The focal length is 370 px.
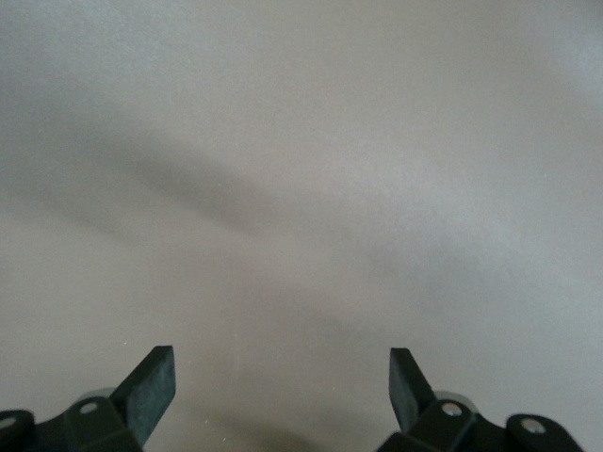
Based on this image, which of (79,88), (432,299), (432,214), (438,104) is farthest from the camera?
(432,299)

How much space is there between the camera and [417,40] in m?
0.252

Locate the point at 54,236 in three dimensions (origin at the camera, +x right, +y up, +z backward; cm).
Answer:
(-18.2, -0.5, -26.2)

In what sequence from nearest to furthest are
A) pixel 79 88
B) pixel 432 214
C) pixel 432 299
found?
pixel 79 88 → pixel 432 214 → pixel 432 299

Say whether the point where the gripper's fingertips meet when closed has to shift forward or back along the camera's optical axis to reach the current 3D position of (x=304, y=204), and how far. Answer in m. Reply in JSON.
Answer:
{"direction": "forward", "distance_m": 0.112}

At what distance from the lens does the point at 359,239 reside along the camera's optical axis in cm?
28.9

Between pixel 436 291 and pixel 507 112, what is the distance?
151 mm

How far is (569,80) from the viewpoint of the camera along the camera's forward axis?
26.9 centimetres

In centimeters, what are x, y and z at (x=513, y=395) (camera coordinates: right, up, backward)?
(20.4, -16.2, -35.2)

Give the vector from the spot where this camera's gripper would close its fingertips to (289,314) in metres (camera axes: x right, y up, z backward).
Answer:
(-0.002, -0.007, -0.136)

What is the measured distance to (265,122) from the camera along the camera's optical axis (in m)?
0.257

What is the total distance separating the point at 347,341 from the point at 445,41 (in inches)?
9.59

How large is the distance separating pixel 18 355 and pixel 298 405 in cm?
23.1

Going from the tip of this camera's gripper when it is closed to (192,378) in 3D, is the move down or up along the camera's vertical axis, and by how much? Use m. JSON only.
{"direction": "down", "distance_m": 0.063}

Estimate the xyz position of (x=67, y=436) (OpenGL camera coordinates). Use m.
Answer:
(-0.062, -0.054, -0.095)

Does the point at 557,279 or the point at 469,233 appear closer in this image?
the point at 469,233

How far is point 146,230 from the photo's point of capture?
0.269 meters

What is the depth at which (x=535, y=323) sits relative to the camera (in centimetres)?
33.0

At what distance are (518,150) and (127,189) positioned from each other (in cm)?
29.5

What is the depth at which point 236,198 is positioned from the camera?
269mm

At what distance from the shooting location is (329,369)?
1.051 feet

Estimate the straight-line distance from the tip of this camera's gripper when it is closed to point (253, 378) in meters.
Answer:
0.167

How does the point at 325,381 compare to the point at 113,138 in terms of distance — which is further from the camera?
the point at 325,381

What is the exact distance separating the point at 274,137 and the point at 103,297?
0.179m

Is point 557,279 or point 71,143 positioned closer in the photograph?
point 71,143

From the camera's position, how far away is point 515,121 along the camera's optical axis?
0.902 feet

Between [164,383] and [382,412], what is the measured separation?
26.2 centimetres
